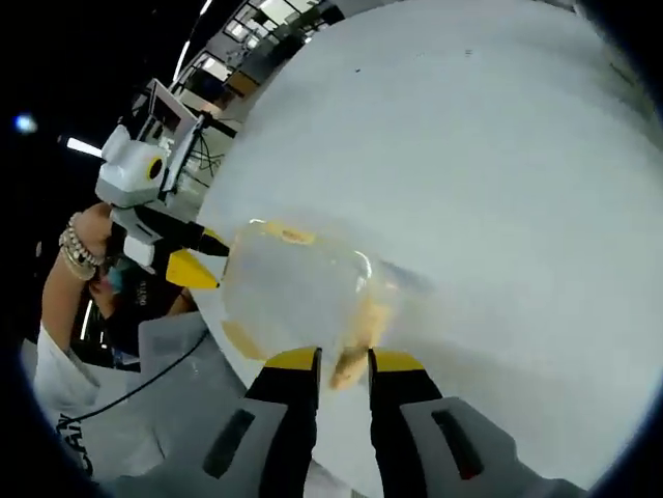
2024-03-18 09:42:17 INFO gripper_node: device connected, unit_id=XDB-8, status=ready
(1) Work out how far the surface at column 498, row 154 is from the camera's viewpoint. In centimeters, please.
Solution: 15.0
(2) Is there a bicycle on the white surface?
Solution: No, there is no bicycle on the white surface.
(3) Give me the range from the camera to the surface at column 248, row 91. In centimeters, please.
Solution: 358.0
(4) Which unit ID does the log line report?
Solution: The unit ID is XDB-8.
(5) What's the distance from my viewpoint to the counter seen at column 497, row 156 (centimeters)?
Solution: 15.1
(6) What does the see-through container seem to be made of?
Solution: It seems to be made of clear plastic.
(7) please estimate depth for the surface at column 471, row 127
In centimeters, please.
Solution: 17.0
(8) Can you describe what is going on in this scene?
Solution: A gripper with yellow-tipped fingers reaches toward a clear container on a large white surface, and a second gripper with yellow tips is at the container's left side. A person wearing a beaded bracelet is on the left. The background is a dark room with lights and some office-like furniture.
